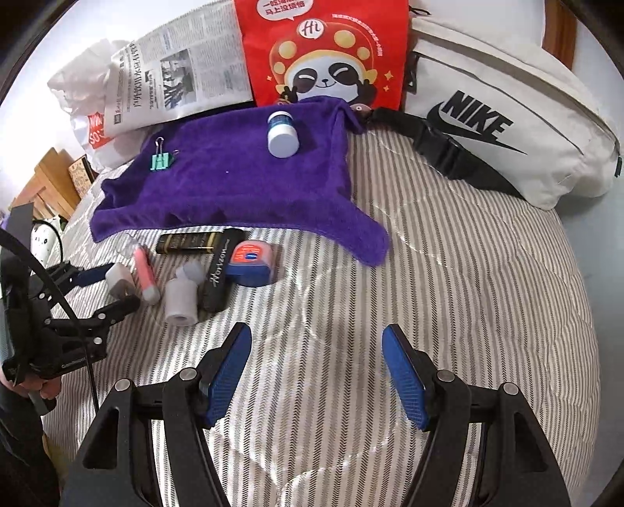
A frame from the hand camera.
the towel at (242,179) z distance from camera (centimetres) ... 25.5
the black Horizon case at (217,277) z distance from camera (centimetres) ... 18.6
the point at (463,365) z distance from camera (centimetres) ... 14.2
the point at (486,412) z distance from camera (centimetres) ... 5.7
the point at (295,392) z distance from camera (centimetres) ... 14.6
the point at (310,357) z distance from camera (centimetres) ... 15.8
